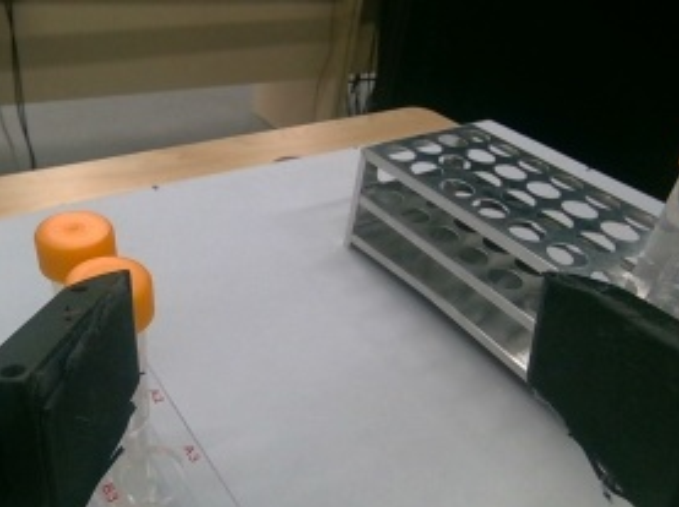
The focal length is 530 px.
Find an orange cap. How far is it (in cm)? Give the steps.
Position in the image: (74, 238)
Edge pixels: (37, 258), (109, 220)
Size in the image = √((109 − 37)² + (258 − 220)²) = 81 px
True size ≈ 2.1 cm
Depth = focal length × true size ÷ size in the image = 530 × 2.1 ÷ 81 = 13.7 cm
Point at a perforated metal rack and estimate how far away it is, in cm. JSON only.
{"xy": [476, 216], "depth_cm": 27.0}
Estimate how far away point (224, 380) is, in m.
0.265
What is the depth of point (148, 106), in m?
2.255
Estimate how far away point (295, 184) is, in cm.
43.0
